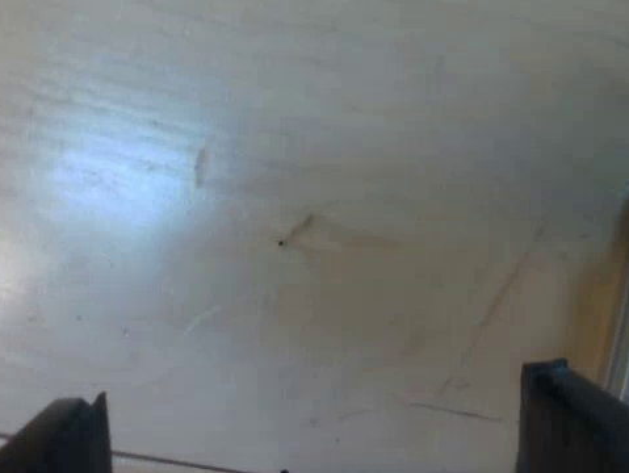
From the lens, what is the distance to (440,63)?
0.28 m

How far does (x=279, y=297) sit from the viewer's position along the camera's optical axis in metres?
0.28

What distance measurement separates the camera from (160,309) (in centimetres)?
28.2

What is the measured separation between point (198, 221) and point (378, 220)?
6.3 cm

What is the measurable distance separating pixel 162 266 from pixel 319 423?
0.08m

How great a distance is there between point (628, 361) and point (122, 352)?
0.578 feet

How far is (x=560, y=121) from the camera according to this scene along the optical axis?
0.916 ft

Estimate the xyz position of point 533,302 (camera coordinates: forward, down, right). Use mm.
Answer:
(288, 24, 78)

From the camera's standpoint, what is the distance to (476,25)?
0.27 metres

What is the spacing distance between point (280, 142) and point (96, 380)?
0.351 feet

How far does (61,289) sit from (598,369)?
19.4 cm

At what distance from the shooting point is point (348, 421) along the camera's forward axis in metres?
0.29

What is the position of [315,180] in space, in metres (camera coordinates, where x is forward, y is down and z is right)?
(0.278, -0.019, 0.000)

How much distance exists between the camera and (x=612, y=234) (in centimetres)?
28.6

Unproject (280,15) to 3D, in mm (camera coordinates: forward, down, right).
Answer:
(270, -74, -11)

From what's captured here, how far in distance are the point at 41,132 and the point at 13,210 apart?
29mm

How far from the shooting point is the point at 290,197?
0.28 metres

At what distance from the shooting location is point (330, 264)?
0.28 meters
